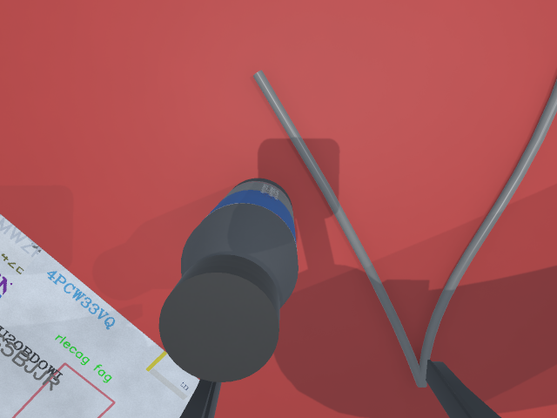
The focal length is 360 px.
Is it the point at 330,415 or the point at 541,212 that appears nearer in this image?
the point at 541,212

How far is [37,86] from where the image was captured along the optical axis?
20.9 centimetres

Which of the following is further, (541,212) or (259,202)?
(541,212)

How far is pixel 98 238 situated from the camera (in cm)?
22.7

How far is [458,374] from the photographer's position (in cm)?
24.3

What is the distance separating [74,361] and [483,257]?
279 mm

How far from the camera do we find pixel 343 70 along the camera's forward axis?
204 millimetres

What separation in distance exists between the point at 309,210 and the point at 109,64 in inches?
5.68

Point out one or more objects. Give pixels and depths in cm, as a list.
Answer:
- bottle (233, 291): 8.7 cm

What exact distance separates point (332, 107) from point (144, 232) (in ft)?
0.453

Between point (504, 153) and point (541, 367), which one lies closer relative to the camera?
point (504, 153)

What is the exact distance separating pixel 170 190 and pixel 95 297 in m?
0.089

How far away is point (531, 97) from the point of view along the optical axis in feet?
0.674

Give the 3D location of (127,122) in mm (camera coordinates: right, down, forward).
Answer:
(-89, -51, 212)

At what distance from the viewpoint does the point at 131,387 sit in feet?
0.816

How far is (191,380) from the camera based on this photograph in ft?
0.810

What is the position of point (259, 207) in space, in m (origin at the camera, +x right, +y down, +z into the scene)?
(-0.007, 0.000, 0.136)

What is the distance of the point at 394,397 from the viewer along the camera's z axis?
9.73 inches
